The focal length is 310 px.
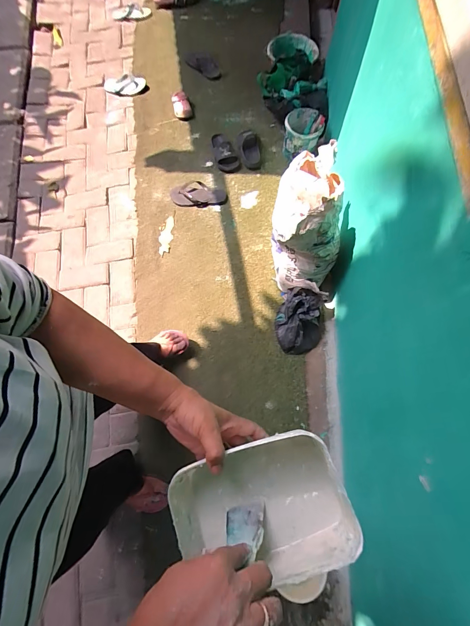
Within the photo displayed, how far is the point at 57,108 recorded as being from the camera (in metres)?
1.944

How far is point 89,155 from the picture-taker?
68.21 inches

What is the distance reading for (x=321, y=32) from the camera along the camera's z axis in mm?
2068

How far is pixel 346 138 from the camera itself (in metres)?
1.305

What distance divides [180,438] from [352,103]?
1.343 m

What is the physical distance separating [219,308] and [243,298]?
104 millimetres

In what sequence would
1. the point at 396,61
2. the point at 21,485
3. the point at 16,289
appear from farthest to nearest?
1. the point at 396,61
2. the point at 16,289
3. the point at 21,485

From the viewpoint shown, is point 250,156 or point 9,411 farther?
point 250,156

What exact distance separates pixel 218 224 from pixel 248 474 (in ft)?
3.890

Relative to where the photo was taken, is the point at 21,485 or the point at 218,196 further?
the point at 218,196

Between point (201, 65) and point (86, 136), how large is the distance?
0.968 meters

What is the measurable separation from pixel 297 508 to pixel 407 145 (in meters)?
0.816

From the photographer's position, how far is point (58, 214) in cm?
154.5

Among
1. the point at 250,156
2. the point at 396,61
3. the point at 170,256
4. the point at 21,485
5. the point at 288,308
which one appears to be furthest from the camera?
the point at 250,156

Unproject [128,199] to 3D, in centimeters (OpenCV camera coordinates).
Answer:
(-53.2, -56.8, 157.1)

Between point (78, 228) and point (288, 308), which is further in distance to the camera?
point (78, 228)

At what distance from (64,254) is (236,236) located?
2.636 ft

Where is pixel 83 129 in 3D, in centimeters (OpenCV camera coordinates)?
(-90.0, -108.5, 186.1)

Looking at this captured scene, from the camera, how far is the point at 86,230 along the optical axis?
1.503 m

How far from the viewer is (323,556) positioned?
352mm

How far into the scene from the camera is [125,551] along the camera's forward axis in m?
1.001

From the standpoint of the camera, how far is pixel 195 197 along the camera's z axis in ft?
4.835

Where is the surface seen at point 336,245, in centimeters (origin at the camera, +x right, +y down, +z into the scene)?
(34.7, -23.1, 107.1)
